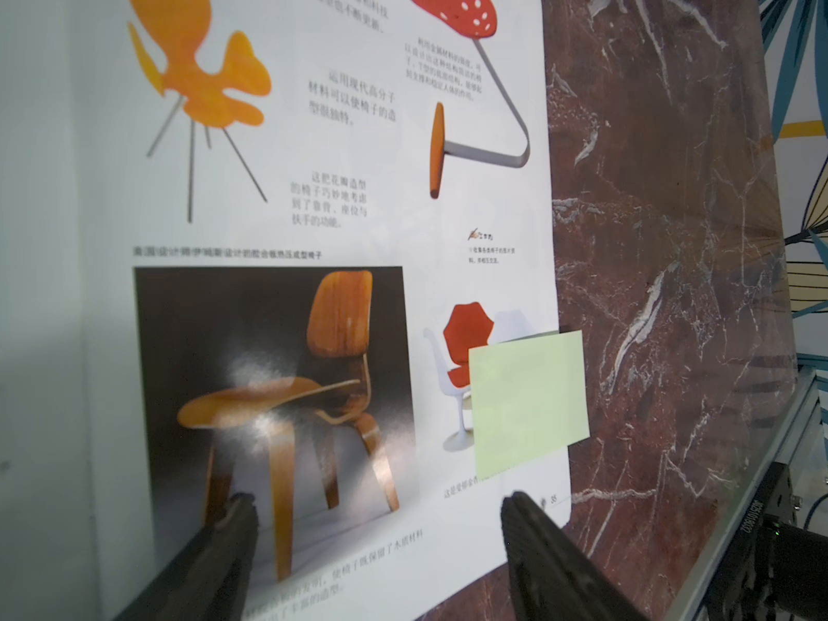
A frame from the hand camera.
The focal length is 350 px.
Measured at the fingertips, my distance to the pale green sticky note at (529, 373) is 10.0 centimeters.
